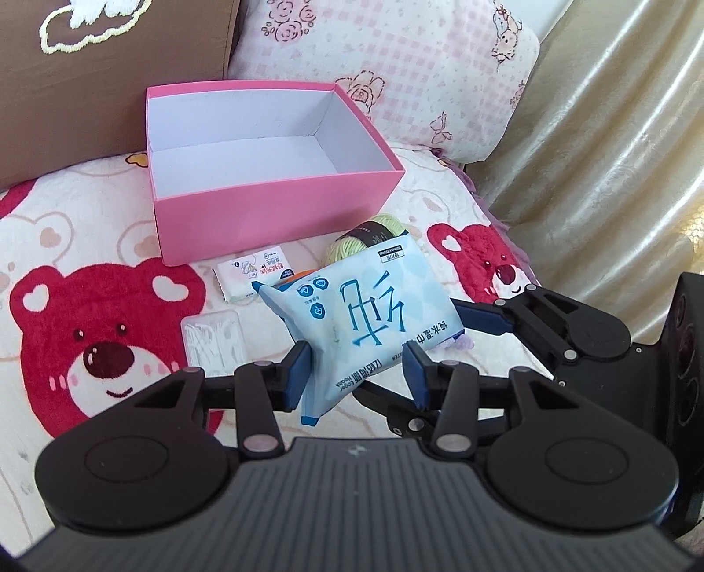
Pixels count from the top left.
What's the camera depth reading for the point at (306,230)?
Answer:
391mm
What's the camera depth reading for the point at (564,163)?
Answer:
727mm
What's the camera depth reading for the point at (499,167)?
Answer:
857mm
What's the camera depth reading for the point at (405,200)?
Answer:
524mm
